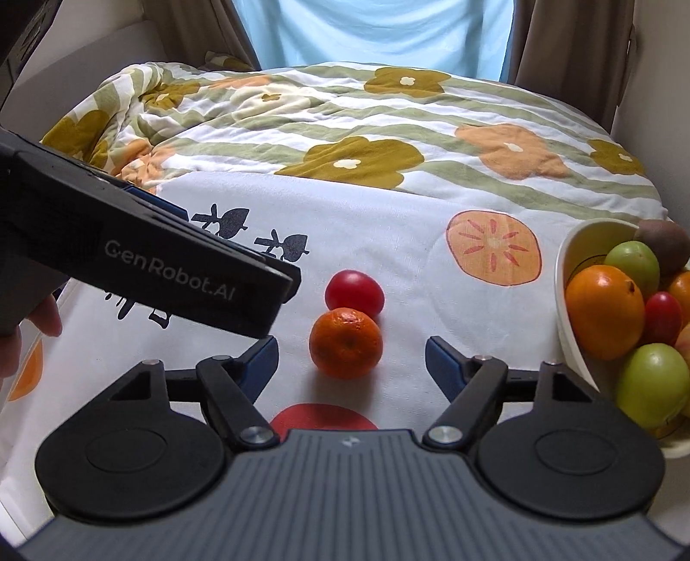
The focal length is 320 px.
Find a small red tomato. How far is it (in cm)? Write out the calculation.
Position in the image: (350, 289)
Edges: (326, 287), (384, 298)
Apparent size = √((384 − 326)² + (298 − 287)²) = 59 px
Physical size ≈ 3.5 cm
Distance from the camera = focal length × physical size / apparent size = 320 × 3.5 / 59 = 19.0 cm
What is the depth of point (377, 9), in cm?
107.4
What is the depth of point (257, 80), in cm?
96.2
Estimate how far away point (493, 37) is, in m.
1.045
